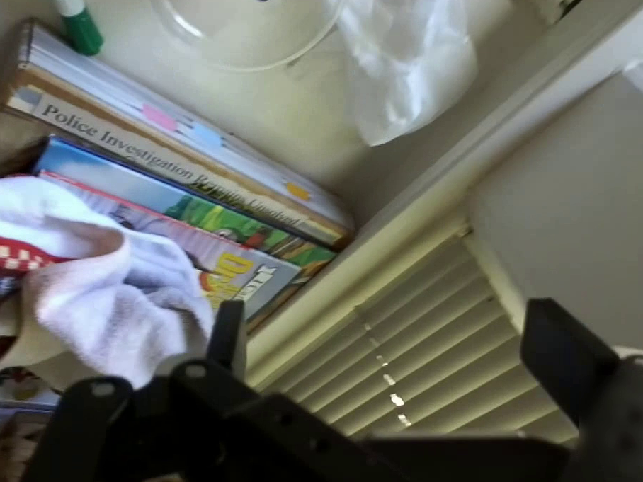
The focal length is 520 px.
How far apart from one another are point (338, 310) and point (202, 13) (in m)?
0.30

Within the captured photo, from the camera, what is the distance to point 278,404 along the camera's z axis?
9.6cm

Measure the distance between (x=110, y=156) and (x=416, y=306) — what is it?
29.0 centimetres

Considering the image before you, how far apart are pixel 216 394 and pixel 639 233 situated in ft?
1.08

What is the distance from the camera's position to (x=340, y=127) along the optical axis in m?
0.44

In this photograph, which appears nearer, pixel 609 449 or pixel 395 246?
pixel 609 449

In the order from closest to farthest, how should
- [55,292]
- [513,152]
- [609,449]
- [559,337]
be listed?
[609,449] → [559,337] → [55,292] → [513,152]

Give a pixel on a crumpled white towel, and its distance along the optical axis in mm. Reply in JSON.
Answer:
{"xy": [116, 288], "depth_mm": 353}

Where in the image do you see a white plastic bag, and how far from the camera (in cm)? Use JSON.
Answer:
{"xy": [406, 69], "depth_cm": 36.4}

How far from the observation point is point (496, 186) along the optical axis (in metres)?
0.42

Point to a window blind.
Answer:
(435,358)

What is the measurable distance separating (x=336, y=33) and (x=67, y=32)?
17.6 centimetres

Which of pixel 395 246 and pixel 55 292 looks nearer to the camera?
pixel 55 292

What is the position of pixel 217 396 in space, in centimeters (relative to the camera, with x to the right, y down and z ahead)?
(-2.1, 3.2, 10.5)

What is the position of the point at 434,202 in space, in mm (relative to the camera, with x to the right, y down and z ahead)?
(95, -33, 447)

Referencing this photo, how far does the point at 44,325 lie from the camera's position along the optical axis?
32.4 cm

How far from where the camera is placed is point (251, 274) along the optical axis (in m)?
0.46

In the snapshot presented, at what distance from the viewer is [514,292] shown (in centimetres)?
41.1

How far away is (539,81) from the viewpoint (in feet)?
1.27

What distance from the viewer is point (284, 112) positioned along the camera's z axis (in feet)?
1.36

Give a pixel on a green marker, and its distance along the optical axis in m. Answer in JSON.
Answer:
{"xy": [77, 26], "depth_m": 0.304}
